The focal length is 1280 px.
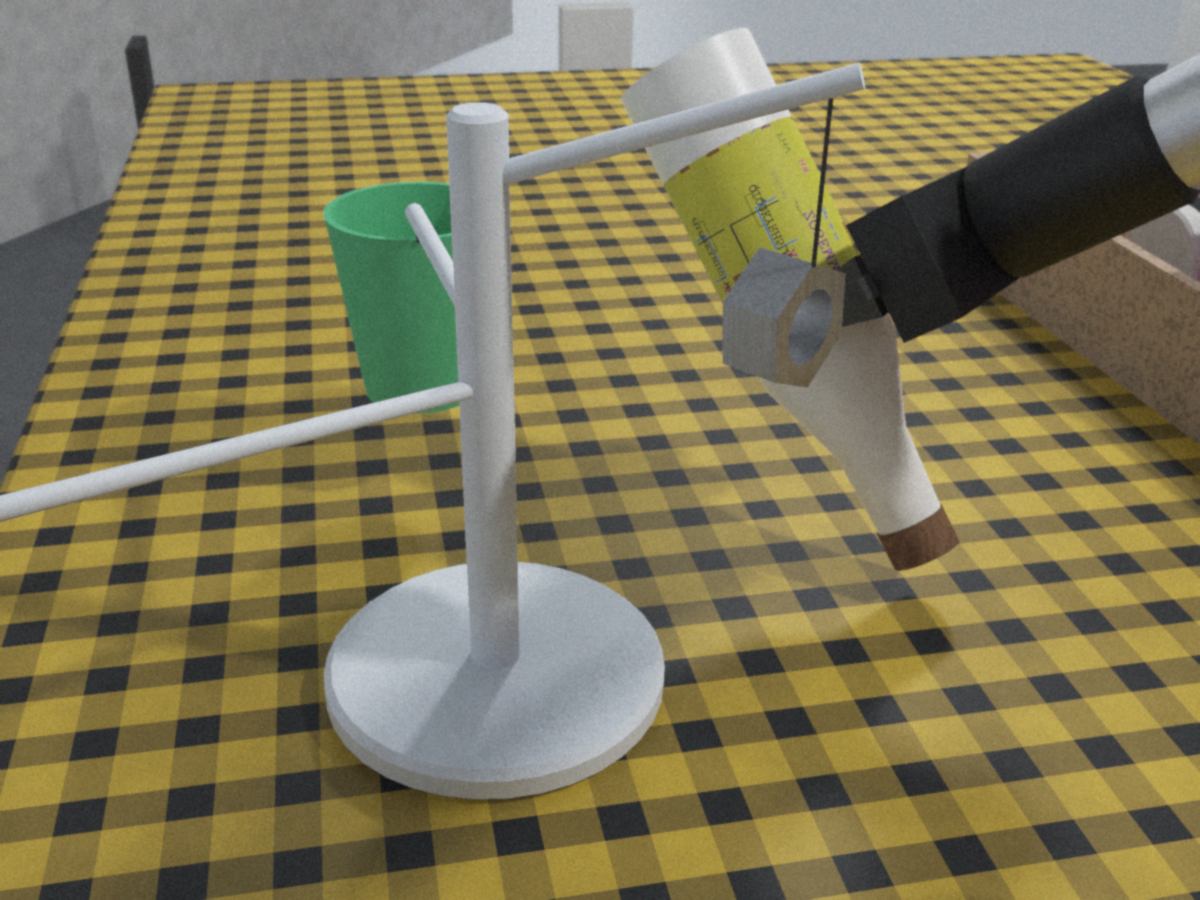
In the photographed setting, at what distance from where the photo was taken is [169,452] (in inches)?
25.71

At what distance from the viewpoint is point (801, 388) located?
521 mm

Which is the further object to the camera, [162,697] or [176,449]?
[176,449]

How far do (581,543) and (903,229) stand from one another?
0.721 feet

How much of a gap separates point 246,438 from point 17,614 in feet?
0.763

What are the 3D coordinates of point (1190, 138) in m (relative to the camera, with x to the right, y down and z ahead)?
(0.191, -0.101, 0.413)

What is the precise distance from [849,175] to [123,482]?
839 millimetres

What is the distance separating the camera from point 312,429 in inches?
14.98

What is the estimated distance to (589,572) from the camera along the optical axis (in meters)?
0.566

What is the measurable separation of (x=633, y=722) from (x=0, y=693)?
0.245 metres

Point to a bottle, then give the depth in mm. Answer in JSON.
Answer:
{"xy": [775, 211], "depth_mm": 509}

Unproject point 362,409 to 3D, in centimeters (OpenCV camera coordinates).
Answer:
(-7.4, -1.3, 39.5)

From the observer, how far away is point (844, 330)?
512 millimetres

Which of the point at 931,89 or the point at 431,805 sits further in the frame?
the point at 931,89

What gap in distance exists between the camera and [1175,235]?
77.8 centimetres

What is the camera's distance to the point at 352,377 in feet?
2.394

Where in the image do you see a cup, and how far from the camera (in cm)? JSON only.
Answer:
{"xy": [395, 288], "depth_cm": 54.3}

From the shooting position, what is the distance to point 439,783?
0.442 m

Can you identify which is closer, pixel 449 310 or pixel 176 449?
pixel 449 310
